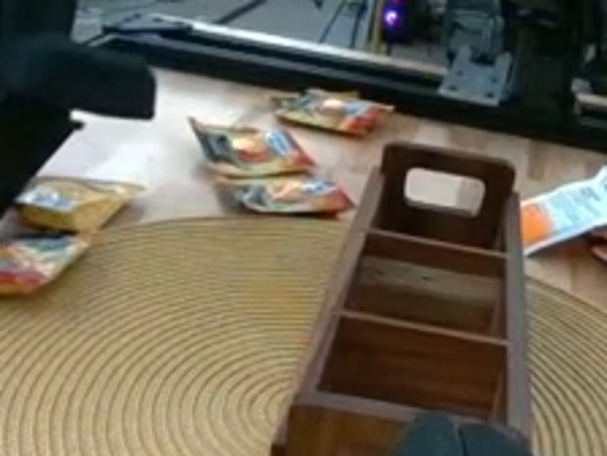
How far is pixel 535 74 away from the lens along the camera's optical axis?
706mm

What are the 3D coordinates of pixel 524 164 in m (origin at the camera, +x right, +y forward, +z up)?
(0.171, 0.669, 0.049)

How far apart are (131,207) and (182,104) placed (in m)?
0.209

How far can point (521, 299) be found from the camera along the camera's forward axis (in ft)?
1.123

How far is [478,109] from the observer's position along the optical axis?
28.59 inches

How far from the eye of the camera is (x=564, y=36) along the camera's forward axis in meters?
0.688

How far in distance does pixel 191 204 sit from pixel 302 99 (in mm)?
234

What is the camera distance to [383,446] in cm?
25.4

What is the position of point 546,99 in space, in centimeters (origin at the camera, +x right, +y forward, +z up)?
(19.9, 71.2, 10.5)

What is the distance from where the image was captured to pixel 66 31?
0.432m

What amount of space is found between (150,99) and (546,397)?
0.729ft

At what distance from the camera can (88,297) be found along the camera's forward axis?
1.373 feet

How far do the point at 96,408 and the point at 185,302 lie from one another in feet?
0.299

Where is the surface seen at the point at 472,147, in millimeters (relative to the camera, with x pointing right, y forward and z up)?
(134, 688, 62)

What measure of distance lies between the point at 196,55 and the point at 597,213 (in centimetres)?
40.5

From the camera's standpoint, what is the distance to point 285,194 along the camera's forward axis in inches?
21.53

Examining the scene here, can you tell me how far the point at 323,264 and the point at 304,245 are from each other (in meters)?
0.023

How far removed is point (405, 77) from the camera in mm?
781
